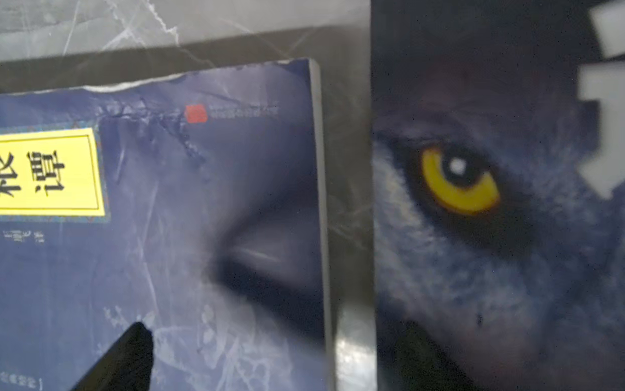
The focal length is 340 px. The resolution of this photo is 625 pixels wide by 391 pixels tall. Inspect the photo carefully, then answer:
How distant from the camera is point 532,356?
9.9 centimetres

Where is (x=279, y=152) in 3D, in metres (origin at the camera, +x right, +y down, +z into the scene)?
(-0.010, -0.013, 0.104)

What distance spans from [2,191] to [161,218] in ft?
0.230

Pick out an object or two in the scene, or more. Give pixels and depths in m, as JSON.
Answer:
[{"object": "black wolf-eye book", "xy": [524, 219], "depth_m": 0.093}]

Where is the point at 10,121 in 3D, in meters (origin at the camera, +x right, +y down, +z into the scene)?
(-0.113, -0.025, 0.112)

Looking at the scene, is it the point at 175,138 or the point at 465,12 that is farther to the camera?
the point at 175,138

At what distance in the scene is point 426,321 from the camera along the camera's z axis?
0.104 meters

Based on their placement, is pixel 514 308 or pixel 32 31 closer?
pixel 514 308

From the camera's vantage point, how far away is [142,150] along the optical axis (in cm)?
11.0

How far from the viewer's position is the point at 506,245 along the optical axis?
0.096m

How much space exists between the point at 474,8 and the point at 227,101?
71 millimetres

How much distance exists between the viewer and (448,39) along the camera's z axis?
0.089 metres

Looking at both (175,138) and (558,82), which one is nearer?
(558,82)

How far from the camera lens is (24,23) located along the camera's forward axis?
126mm

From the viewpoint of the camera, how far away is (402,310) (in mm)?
105

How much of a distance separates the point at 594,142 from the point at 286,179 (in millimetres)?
76

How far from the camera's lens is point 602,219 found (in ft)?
0.295

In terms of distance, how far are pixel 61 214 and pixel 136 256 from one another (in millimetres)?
34
